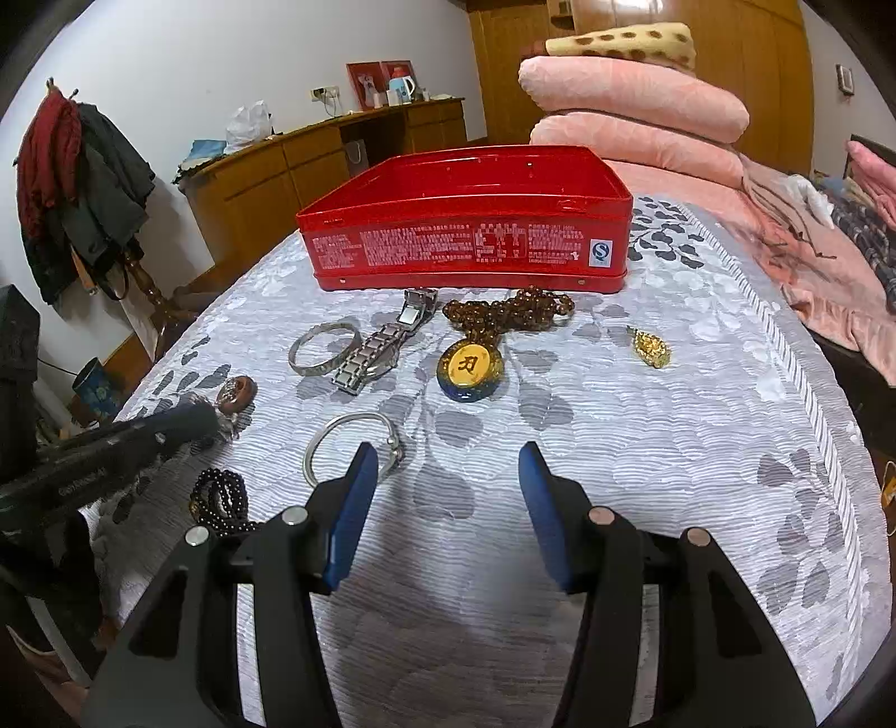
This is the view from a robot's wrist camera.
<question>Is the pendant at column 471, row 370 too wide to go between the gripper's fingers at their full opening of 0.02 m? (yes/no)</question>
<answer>yes</answer>
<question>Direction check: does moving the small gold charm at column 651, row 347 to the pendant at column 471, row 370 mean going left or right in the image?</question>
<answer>left</answer>
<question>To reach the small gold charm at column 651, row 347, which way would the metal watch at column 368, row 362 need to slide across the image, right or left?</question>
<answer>right</answer>
